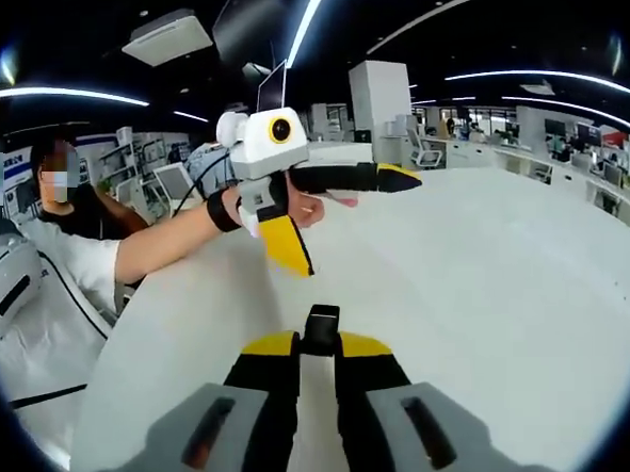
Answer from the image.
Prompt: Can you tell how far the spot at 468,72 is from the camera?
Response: About 2958 millimetres.

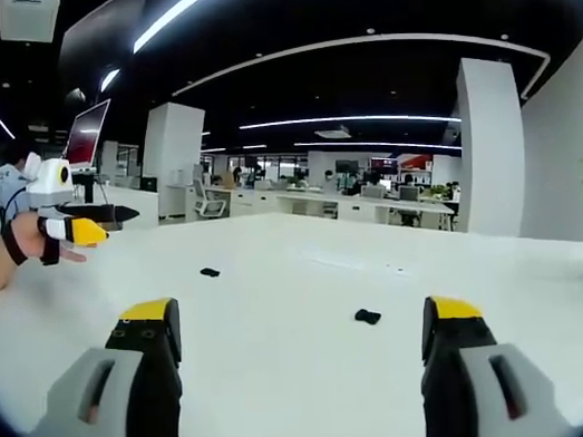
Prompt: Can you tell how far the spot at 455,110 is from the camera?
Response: About 3175 millimetres.

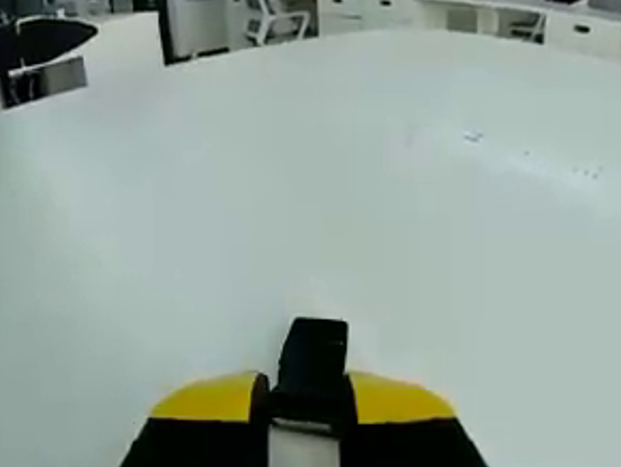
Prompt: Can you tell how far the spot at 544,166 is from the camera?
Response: About 256 millimetres.

